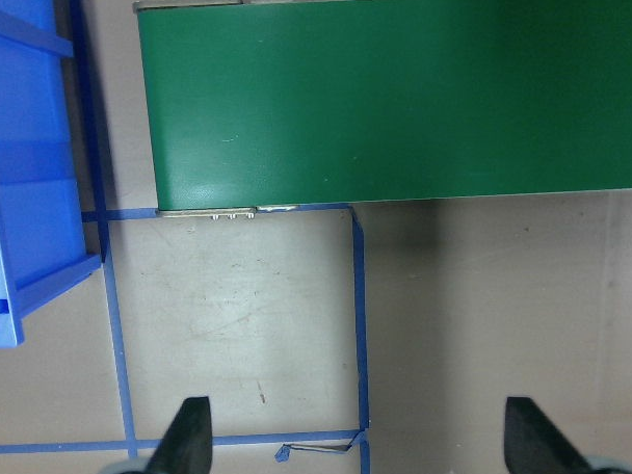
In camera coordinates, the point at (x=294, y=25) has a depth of 36.1 cm.
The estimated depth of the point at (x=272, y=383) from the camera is 48.8 cm.
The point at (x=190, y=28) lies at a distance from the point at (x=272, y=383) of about 33.2 cm.
